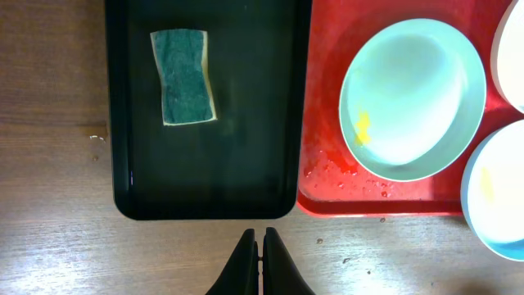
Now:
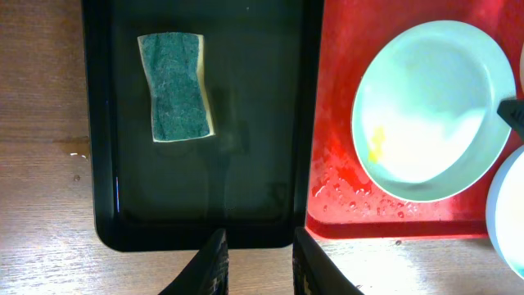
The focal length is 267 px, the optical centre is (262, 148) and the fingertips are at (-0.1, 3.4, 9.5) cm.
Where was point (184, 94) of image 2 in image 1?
[191, 83]
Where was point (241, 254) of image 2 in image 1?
[241, 223]
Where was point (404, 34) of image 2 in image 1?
[385, 30]
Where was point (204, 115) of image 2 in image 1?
[207, 101]
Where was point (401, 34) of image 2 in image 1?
[382, 31]
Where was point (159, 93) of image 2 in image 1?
[169, 82]
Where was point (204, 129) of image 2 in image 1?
[208, 113]
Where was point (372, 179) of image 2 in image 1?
[359, 160]
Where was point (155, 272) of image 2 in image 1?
[164, 243]
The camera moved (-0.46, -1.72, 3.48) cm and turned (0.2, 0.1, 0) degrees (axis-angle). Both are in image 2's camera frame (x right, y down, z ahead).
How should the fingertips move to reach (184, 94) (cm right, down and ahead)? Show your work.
Match in image 1: (191, 83)
Lens distortion: small
With the camera's turn undone = (191, 83) rotated by (-0.2, -0.1, 0) degrees = (191, 84)
Parallax in y = 84 − 94 = -10 px
Pixels from centre = 84 − 148 = -64 px
Depth = (focal length × move down − pixels from centre × move ahead) ÷ parallax = (267 × (-1.72) − (-64) × 3.48) ÷ (-10) = (-459.24 − (-222.72)) ÷ (-10) = -236.52 ÷ (-10) = 23.7 cm
Right of the camera = (x − centre x) × depth ÷ focal length = (184 − 262) × 23.7 ÷ 267 = -6.9 cm
Down from the camera = (y − centre y) × depth ÷ focal length = (94 − 148) × 23.7 ÷ 267 = -4.8 cm
Offset = (right, down, depth) − fingertips = (-6.9, -4.8, 23.7) − (-0.1, 3.4, 9.5) = (-6.8, -8.2, 14.2) cm
Between the fingers? no
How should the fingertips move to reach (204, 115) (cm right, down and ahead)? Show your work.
Match in image 1: (207, 101)
Lens distortion: small
With the camera's turn undone = (207, 101) rotated by (-0.2, -0.1, 0) degrees = (207, 102)
Parallax in y = 102 − 115 = -13 px
Pixels from centre = 102 − 148 = -46 px
Depth = (focal length × move down − pixels from centre × move ahead) ÷ parallax = (267 × (-1.72) − (-46) × 3.48) ÷ (-13) = (-459.24 − (-160.08)) ÷ (-13) = -299.16 ÷ (-13) = 23.0 cm
Right of the camera = (x − centre x) × depth ÷ focal length = (204 − 262) × 23.0 ÷ 267 = -5.0 cm
Down from the camera = (y − centre y) × depth ÷ focal length = (115 − 148) × 23.0 ÷ 267 = -2.8 cm
Offset = (right, down, depth) − fingertips = (-5.0, -2.8, 23.0) − (-0.1, 3.4, 9.5) = (-4.9, -6.2, 13.5) cm
Between the fingers? no
